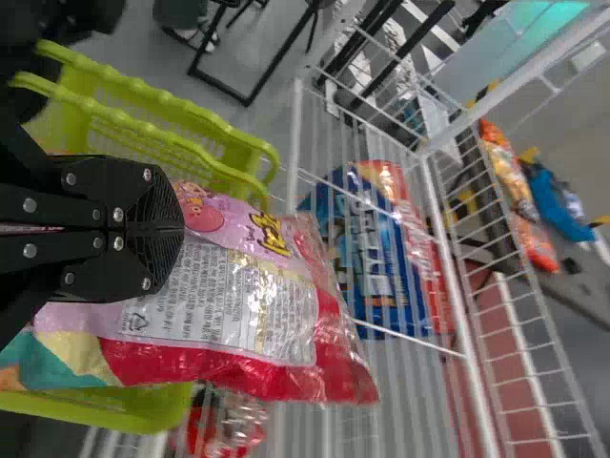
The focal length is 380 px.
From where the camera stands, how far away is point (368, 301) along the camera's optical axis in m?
0.467

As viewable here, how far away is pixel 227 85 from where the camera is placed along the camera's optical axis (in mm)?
1893

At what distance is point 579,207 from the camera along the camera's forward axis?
1.607m

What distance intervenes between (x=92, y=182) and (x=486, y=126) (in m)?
1.634

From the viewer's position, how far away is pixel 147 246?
150mm

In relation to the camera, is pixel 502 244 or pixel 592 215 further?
pixel 592 215

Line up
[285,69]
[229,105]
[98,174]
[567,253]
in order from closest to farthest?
[98,174] → [567,253] → [229,105] → [285,69]

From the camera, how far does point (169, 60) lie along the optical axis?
177.4 centimetres

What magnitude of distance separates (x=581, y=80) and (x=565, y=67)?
9.0cm

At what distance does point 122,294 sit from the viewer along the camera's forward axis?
0.133m

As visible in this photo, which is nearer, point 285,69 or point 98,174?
point 98,174

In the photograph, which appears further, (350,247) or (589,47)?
(589,47)

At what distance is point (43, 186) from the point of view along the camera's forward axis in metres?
0.105

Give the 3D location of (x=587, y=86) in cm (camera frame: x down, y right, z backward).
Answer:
(-61.4, 121.3, -162.1)

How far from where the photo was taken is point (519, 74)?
51.1 cm

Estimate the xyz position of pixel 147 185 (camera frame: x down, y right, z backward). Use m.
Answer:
(-0.016, -0.064, -0.149)

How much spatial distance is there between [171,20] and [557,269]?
1956 millimetres

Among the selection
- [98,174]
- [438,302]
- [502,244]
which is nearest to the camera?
[98,174]

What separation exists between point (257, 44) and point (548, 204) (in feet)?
5.960

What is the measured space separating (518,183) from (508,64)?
114.7cm

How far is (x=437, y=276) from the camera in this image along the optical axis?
1.645 ft

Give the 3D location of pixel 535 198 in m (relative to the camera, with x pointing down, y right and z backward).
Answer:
(-0.114, 0.926, -1.528)

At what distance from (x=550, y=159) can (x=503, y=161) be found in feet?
2.208
